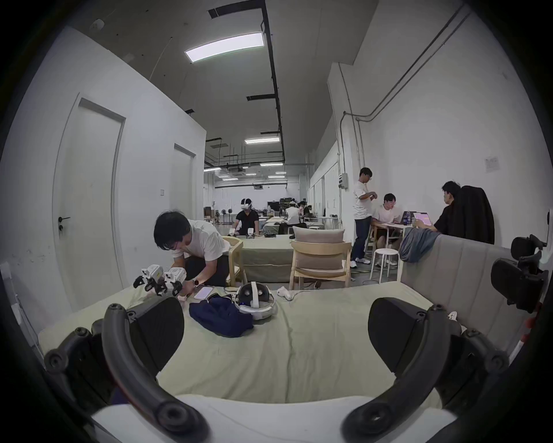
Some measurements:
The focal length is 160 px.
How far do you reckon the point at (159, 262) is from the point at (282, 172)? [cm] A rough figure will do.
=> 689 centimeters
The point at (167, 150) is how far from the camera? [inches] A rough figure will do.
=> 88 inches
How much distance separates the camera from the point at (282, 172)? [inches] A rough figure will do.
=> 311 inches
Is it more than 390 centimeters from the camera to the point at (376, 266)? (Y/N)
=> N
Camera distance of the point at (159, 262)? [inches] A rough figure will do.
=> 84 inches
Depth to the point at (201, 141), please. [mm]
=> 3373 millimeters
